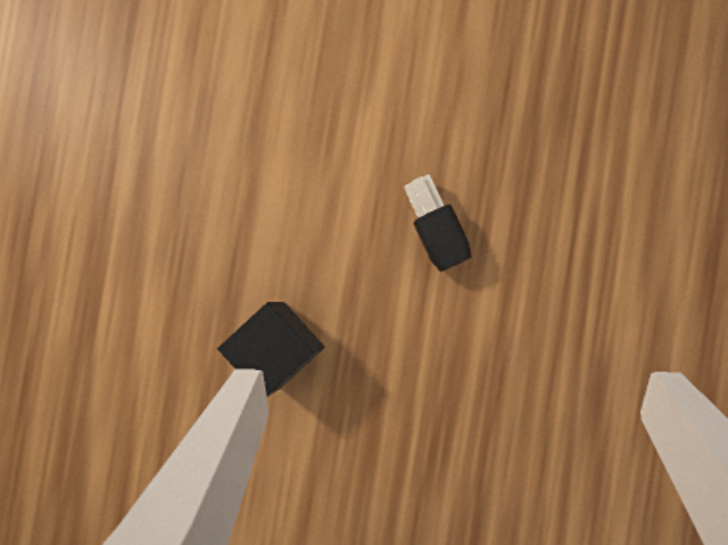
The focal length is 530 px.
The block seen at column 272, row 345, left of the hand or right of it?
Left
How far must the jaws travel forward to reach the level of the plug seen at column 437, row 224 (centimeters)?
Around 10.9 centimeters
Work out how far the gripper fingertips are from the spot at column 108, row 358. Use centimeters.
Around 18.1 centimeters
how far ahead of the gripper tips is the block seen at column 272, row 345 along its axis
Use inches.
Around 3.0 inches
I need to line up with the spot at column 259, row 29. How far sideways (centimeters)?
Left: 7.7 centimeters
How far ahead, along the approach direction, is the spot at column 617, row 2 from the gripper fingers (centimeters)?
Around 17.1 centimeters
